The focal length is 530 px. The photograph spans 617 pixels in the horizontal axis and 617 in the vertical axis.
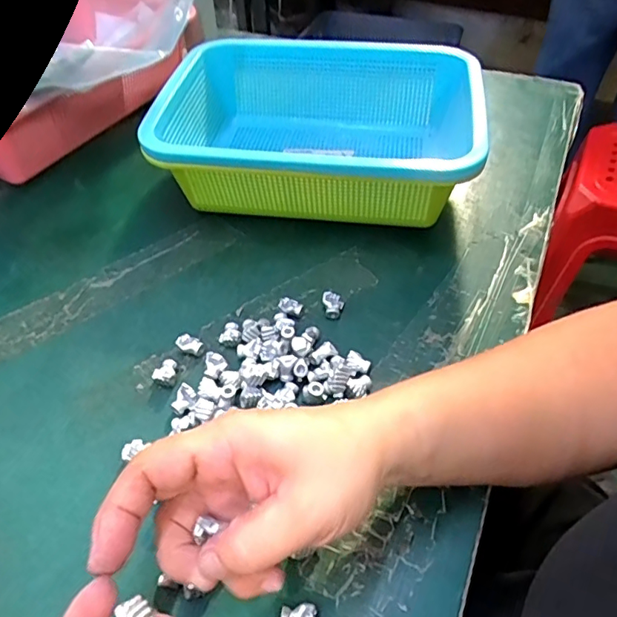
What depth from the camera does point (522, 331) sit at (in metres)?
0.377

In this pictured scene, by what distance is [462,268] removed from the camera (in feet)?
1.386

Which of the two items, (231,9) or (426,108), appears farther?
(231,9)

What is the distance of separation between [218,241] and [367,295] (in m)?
0.138

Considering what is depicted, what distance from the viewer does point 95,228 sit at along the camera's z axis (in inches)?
18.32

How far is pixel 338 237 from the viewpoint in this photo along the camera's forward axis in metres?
0.447

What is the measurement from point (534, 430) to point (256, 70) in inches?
16.21

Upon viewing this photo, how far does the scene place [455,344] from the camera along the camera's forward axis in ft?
1.213

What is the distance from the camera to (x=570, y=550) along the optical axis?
217 mm

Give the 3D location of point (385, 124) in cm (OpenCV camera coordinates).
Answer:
(7.5, -18.1, 52.1)

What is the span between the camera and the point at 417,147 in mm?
519

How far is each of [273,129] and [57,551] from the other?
0.408 m

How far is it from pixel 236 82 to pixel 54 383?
12.96 inches

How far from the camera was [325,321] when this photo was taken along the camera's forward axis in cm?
38.7

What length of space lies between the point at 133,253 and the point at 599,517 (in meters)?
0.373

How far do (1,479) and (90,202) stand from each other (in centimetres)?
26.4

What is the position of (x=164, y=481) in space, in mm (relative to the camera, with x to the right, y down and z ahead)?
(-58, 70, 213)

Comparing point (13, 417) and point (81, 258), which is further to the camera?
point (81, 258)

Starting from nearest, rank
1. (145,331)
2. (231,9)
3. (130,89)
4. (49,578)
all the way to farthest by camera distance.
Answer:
1. (49,578)
2. (145,331)
3. (130,89)
4. (231,9)

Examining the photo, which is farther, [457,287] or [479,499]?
[457,287]

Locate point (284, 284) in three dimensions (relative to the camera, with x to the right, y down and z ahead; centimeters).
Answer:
(-1.9, -1.9, 41.5)

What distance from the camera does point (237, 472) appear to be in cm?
21.7

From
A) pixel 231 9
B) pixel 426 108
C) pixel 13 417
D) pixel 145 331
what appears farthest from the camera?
pixel 231 9
